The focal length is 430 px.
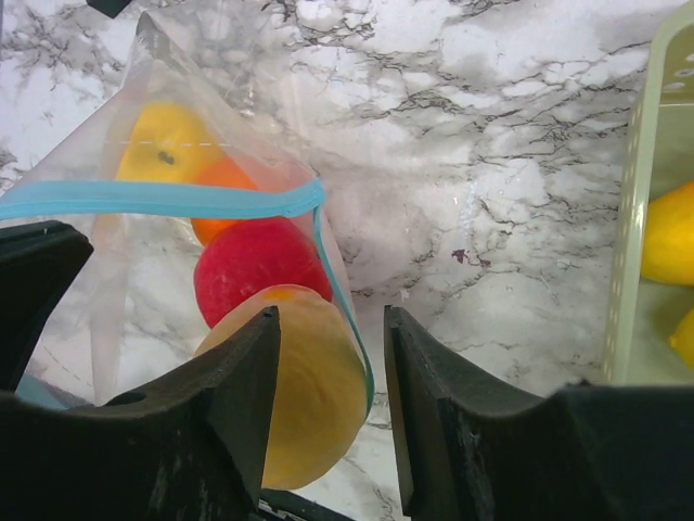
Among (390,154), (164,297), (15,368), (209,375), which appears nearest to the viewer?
(209,375)

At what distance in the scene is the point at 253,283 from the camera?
207 mm

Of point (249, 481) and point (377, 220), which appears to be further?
point (377, 220)

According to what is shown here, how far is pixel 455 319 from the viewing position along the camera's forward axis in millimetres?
281

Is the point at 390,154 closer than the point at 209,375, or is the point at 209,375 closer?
the point at 209,375

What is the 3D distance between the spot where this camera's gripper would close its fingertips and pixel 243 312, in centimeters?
4.5

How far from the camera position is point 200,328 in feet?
1.194

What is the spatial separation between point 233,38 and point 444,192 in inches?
8.39

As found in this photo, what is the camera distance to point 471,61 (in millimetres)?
271

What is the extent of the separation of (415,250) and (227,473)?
22.2 cm

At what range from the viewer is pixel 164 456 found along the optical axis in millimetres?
57

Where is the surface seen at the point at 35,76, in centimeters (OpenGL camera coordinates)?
(-32.5, 19.3, -43.3)

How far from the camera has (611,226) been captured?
0.805 ft

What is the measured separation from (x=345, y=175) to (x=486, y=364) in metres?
0.161

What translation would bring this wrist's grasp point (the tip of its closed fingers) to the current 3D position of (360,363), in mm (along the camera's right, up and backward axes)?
(10, -21, -24)

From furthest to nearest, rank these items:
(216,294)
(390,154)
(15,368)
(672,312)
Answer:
(390,154)
(672,312)
(216,294)
(15,368)

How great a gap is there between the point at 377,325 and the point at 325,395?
148 millimetres

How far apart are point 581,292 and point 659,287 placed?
0.128 ft

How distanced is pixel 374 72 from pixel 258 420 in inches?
10.09

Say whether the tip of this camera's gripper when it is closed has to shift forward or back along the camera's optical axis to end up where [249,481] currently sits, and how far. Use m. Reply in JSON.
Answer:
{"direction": "back", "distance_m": 0.046}

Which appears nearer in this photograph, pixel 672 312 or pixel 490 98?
pixel 672 312

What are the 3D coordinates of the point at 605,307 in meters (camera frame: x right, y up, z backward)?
(0.150, -0.026, -0.248)

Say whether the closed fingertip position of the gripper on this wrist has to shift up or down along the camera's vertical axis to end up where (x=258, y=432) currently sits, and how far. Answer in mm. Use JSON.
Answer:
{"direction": "down", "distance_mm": 26}

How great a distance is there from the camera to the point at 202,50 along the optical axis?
351 mm

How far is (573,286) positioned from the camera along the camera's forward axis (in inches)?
10.00

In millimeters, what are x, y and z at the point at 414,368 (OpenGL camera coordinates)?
(14, -22, -91)

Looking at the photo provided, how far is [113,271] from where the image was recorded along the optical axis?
1.316 feet
